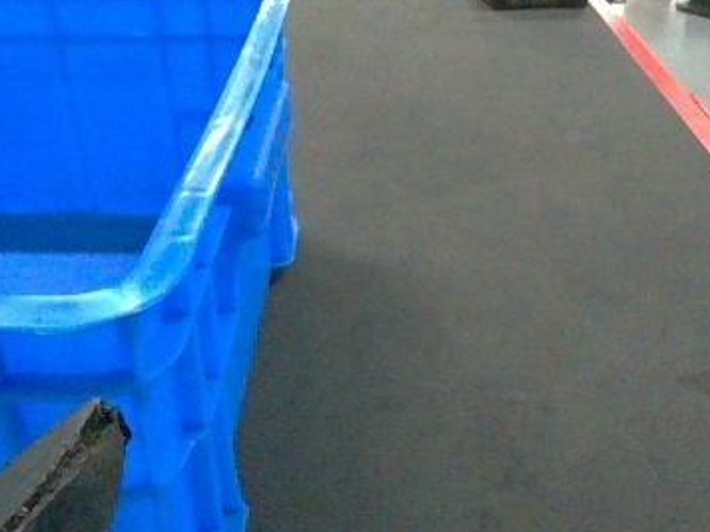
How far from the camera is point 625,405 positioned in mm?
423

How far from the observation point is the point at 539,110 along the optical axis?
791mm

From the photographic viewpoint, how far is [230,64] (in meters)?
0.49

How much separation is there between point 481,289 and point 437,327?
53 mm

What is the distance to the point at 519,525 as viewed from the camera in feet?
1.18

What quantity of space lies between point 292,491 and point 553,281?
0.24 m

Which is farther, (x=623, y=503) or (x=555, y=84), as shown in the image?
(x=555, y=84)

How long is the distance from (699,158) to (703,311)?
0.25 m

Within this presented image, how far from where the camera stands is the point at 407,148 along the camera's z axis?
712 mm

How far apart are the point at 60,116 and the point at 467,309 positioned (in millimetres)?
287

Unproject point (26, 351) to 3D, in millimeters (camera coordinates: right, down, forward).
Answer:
(-89, 23, 219)

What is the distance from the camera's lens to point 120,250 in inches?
20.54

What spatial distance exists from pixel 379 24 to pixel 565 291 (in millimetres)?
624

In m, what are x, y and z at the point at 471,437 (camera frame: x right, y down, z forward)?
(0.059, 0.087, 0.403)

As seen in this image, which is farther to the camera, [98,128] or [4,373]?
[98,128]

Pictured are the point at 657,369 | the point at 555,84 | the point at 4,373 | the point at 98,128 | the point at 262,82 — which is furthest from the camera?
the point at 555,84

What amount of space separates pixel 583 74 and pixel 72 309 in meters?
0.79

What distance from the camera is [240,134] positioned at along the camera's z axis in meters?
0.31

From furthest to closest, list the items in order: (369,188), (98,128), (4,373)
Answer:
1. (369,188)
2. (98,128)
3. (4,373)

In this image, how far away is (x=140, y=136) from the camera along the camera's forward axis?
0.52m

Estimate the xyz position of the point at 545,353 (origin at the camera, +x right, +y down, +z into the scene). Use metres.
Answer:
(0.110, 0.051, 0.459)

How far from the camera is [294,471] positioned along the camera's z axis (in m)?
0.38

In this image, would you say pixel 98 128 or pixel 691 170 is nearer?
pixel 98 128
